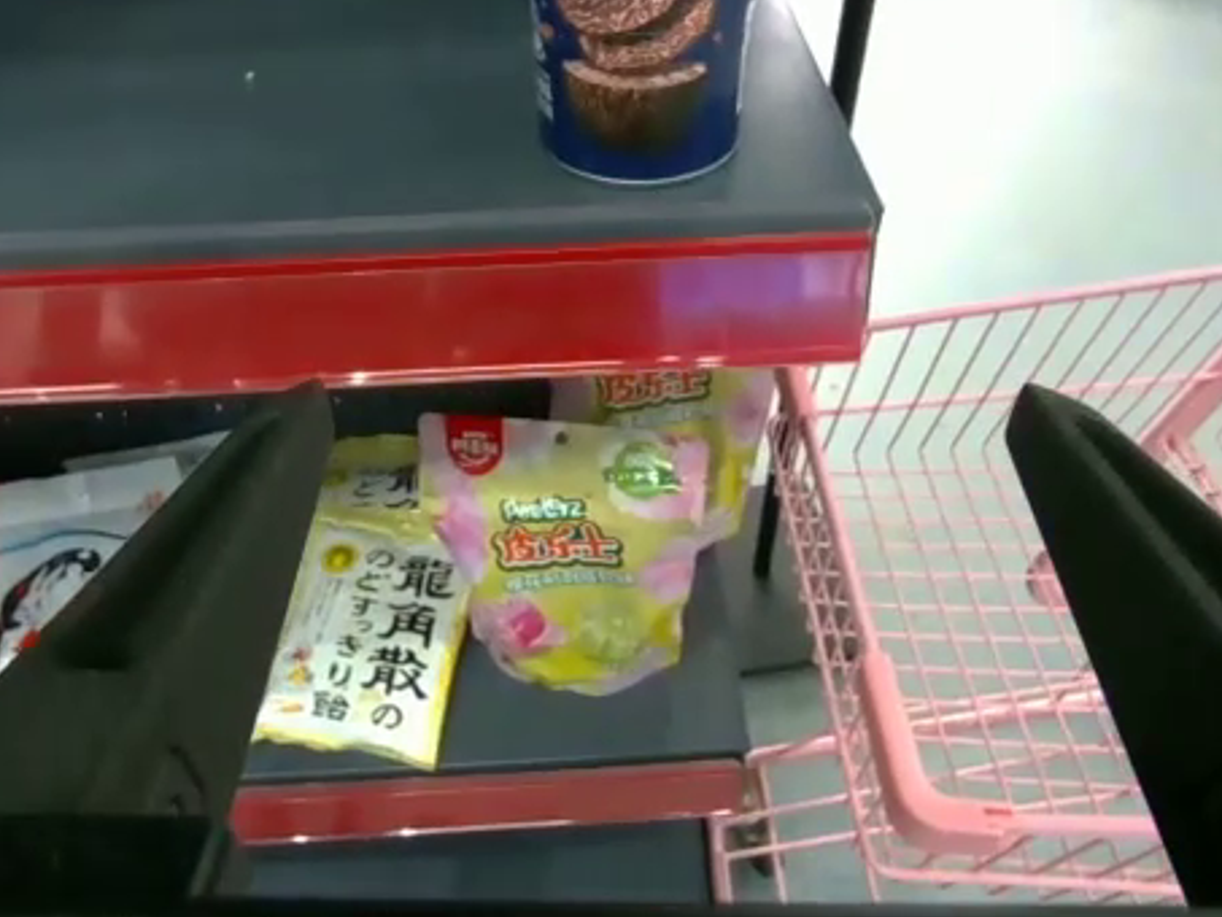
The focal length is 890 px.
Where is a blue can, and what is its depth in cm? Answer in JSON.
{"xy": [643, 55], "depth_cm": 23.8}
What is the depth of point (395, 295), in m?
0.257
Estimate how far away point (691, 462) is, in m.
0.493
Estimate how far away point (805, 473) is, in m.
0.529
